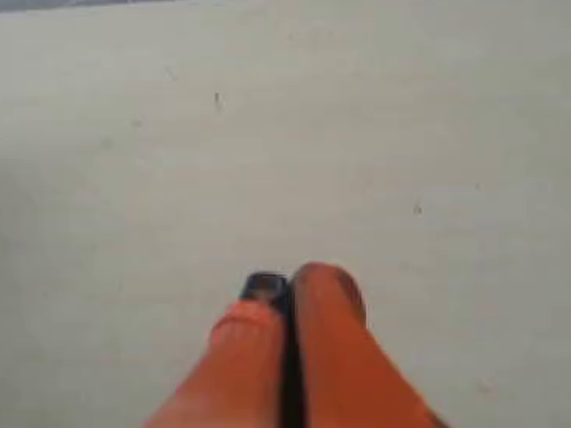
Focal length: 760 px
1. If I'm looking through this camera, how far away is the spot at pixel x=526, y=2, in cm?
60.1
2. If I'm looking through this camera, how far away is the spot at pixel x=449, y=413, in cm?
32.5
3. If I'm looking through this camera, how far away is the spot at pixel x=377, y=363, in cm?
9.1
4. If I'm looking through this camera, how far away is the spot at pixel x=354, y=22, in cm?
60.3
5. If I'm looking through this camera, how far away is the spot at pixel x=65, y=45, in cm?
62.0
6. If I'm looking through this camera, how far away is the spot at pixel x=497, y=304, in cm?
36.5
